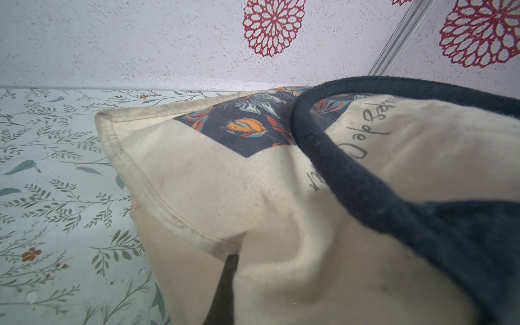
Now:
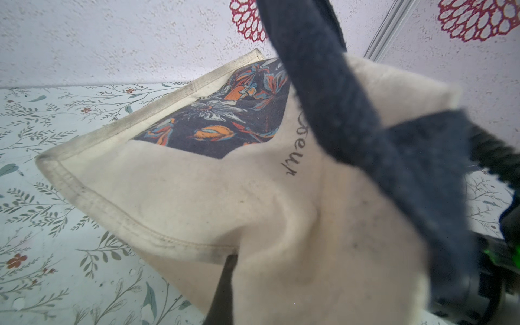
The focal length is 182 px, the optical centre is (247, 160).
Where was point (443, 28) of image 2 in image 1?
[444, 54]
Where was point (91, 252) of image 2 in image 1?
[103, 250]
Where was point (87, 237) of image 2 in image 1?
[99, 235]
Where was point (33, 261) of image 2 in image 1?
[47, 255]
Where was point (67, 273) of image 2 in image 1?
[79, 269]
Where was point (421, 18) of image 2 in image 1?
[423, 43]
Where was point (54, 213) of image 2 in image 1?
[69, 210]
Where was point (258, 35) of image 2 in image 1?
[268, 51]
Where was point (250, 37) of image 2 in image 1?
[260, 52]
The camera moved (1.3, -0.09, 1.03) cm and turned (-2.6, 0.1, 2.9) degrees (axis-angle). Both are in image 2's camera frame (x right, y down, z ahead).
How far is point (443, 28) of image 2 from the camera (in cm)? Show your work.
Same point in image 1: (444, 54)
Lens distortion: small, but non-square pixels can throw off triangulation
Depth by eye ≈ 51.3 cm
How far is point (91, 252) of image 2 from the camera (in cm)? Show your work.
Same point in image 1: (103, 250)
Lens distortion: small, but non-square pixels can throw off triangulation
Depth by eye ≈ 20.5 cm
